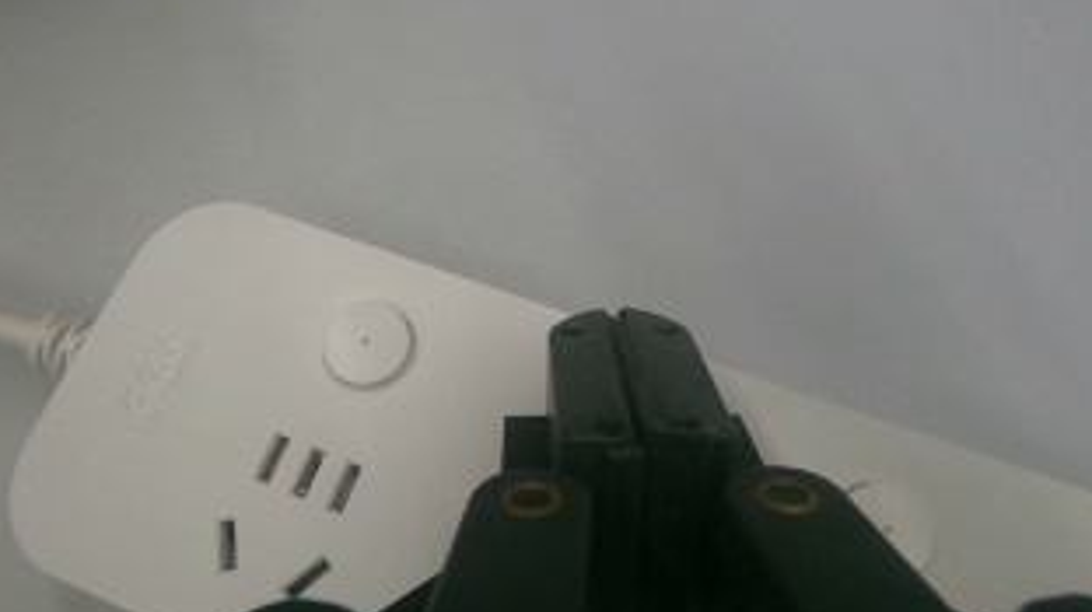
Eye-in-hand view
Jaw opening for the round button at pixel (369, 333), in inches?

0.6 inches

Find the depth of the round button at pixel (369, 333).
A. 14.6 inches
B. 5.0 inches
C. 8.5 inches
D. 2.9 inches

B

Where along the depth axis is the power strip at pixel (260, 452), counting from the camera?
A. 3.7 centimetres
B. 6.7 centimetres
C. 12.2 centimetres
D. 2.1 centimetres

C

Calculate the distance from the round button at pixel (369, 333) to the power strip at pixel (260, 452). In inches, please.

1.0 inches

